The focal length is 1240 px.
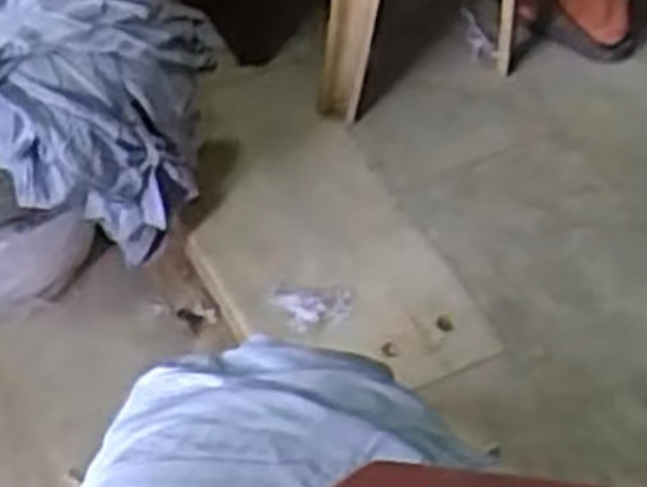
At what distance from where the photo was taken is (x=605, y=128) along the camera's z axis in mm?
1913

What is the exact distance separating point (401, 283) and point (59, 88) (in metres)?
0.56

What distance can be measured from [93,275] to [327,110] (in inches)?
17.03

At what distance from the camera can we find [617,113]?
76.15 inches

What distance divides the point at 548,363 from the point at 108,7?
0.71 m

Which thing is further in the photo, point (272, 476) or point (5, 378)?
point (5, 378)

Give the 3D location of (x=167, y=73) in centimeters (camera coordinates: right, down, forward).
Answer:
(-18.4, -20.0, 146.1)

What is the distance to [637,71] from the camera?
1.97 metres

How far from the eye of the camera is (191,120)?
1.56 meters

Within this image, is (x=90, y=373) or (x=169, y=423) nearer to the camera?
(x=169, y=423)

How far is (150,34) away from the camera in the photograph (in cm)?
146.0

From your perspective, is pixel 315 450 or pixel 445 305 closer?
pixel 315 450

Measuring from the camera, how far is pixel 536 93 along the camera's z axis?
195.4 cm

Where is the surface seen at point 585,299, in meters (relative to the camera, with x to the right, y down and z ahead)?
(0.346, 0.074, 1.666)

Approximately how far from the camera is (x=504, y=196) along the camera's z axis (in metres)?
1.80

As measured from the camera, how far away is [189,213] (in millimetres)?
1674

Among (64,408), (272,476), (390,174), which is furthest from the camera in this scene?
(390,174)

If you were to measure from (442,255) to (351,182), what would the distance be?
17.9cm

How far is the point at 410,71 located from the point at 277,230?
44.8cm

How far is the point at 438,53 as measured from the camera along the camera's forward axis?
78.10 inches

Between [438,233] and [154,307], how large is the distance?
40.8 cm

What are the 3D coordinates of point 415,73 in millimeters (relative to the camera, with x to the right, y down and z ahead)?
(145, -270, 1998)

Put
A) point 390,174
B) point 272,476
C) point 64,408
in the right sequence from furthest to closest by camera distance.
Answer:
point 390,174 > point 64,408 > point 272,476
